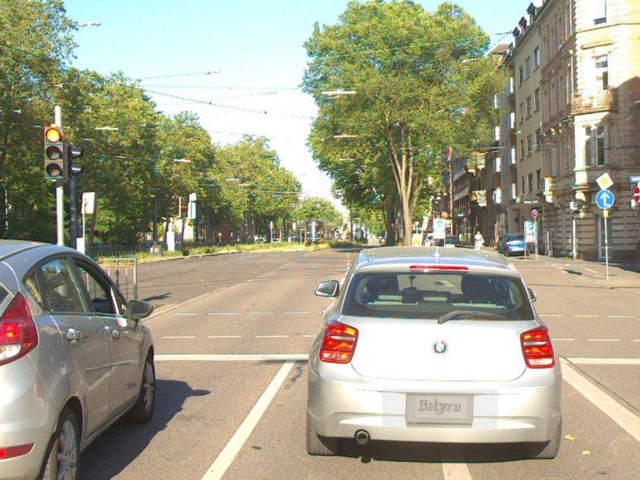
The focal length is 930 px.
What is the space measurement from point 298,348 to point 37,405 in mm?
7537

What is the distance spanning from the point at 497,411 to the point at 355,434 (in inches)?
35.5

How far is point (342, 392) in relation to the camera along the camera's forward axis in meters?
5.86

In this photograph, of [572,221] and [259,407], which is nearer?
[259,407]

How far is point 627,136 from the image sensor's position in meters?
48.6

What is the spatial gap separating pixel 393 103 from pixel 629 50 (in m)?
28.1

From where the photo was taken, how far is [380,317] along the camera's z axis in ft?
19.4

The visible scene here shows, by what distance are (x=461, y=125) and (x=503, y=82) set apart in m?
6.33

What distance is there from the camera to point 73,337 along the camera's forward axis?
17.9ft

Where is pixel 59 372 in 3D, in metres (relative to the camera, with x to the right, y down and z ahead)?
(-1.39, 0.68, 5.15)

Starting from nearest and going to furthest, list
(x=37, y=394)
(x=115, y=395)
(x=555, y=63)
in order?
(x=37, y=394)
(x=115, y=395)
(x=555, y=63)

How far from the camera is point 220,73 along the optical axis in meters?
24.8

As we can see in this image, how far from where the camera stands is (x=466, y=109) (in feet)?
205

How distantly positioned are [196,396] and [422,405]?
359cm

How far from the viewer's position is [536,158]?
6610 centimetres

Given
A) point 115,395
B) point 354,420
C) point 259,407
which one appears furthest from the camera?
point 259,407

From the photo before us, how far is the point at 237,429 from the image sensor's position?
7409 millimetres

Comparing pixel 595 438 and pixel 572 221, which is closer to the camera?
pixel 595 438

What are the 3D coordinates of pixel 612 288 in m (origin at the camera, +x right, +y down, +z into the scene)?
(8.33, 1.32, 25.76)

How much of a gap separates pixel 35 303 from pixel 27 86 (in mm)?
64369

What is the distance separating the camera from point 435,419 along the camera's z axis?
249 inches

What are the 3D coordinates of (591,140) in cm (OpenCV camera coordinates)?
(1471, -513, 4912)

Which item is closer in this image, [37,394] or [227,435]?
[37,394]
